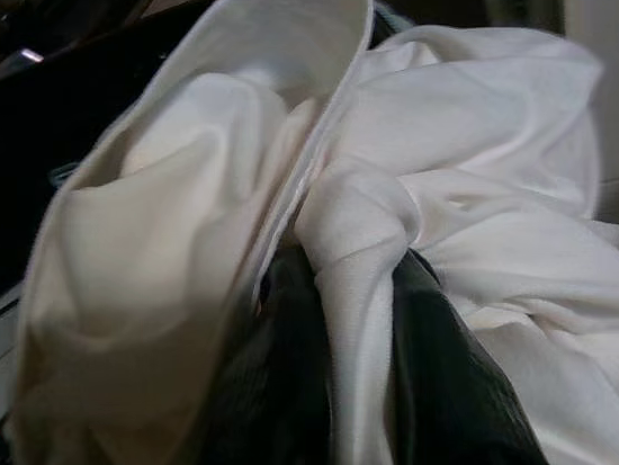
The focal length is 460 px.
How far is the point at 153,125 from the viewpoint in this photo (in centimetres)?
9.8

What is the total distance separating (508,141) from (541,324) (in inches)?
1.97

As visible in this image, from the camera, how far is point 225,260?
0.274 ft

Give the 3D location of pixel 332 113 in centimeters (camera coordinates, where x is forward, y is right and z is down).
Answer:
(9.8, 0.5, -2.6)

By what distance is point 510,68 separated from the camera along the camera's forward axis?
0.432 feet

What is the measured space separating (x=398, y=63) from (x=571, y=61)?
0.06 metres

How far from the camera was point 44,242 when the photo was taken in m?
0.09

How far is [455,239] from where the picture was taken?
100 millimetres

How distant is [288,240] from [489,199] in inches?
1.98

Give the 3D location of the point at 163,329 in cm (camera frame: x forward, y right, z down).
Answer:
(8.1, -2.6, 1.7)

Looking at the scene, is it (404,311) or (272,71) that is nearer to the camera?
(404,311)

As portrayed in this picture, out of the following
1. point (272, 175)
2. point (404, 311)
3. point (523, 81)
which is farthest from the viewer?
point (523, 81)

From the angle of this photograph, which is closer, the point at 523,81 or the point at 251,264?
the point at 251,264

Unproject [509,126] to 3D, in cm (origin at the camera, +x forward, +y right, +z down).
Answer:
(12.3, 5.4, -2.9)

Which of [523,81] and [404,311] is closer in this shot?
[404,311]

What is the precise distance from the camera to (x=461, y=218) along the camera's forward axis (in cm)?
10.2

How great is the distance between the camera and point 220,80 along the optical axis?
102 millimetres

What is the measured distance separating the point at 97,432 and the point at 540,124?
133mm

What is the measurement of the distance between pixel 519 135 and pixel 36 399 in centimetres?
12.9

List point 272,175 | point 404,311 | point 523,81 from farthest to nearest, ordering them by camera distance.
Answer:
point 523,81 → point 272,175 → point 404,311

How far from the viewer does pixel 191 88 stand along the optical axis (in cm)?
10.0

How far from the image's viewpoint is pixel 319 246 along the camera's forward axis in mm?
76
